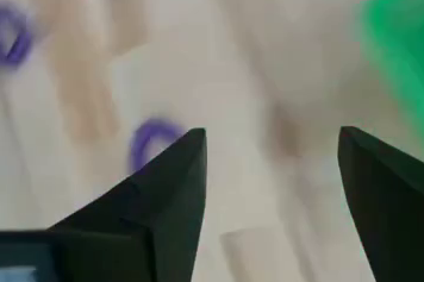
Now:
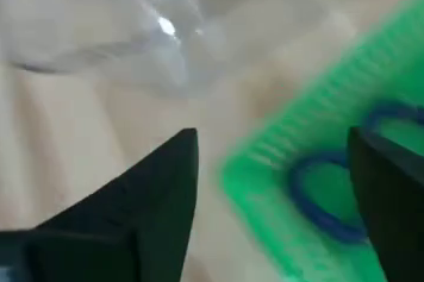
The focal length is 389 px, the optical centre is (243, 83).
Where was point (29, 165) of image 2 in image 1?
out of view
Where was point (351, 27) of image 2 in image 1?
out of view
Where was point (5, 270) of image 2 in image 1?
on the gripper
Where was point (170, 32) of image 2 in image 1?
out of view
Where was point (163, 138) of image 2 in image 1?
out of view
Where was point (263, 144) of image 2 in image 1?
out of view
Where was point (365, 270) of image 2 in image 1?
out of view
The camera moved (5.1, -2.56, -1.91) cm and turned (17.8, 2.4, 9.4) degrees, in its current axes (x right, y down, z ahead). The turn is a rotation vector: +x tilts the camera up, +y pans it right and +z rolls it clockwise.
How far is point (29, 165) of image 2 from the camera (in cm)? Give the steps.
In image 1: out of view, so can't triangulate
Estimated depth ≈ 28.2 cm
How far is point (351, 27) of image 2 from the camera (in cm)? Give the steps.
In image 1: out of view, so can't triangulate
Estimated depth ≈ 23.9 cm
